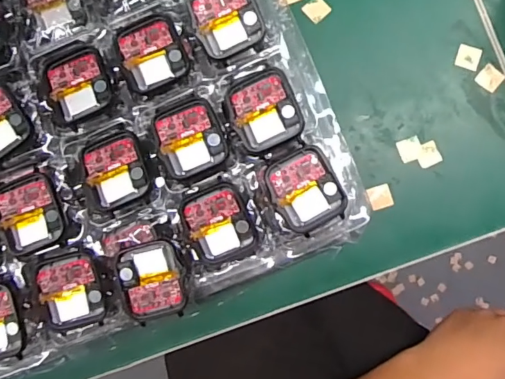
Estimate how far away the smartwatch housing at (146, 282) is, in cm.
27.1
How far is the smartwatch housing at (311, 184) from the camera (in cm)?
26.4
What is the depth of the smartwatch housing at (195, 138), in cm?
26.7
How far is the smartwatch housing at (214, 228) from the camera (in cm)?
27.0
